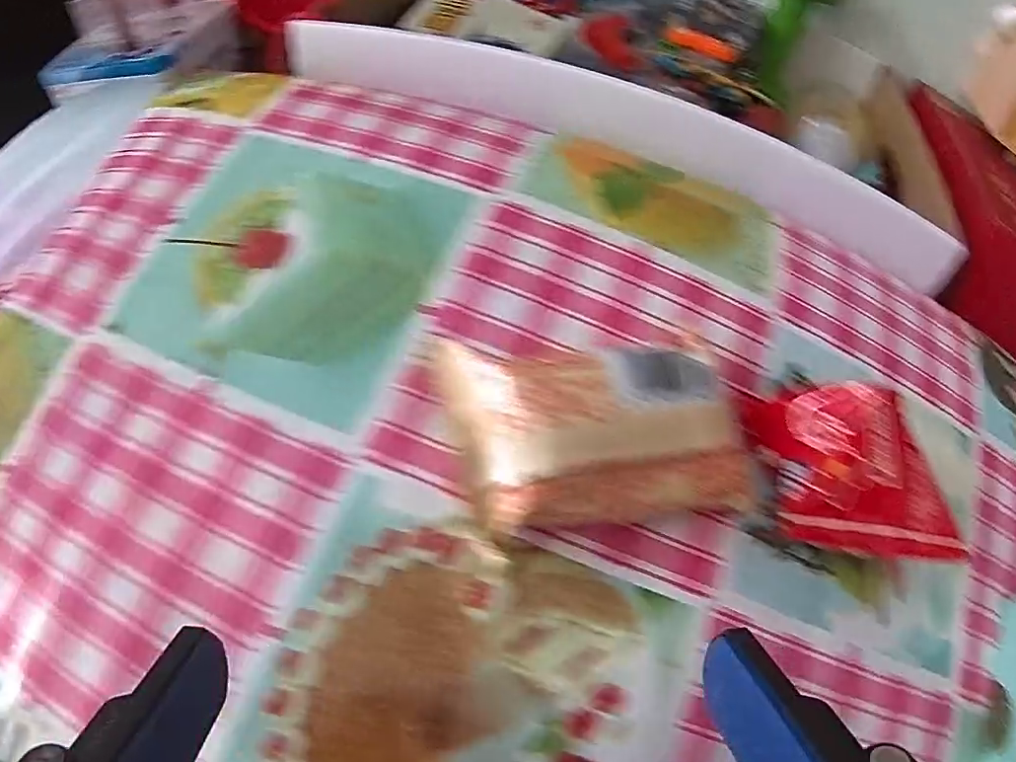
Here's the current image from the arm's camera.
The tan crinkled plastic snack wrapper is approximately 4.7 centimetres in width.
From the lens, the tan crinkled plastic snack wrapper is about 15.7 centimetres away.
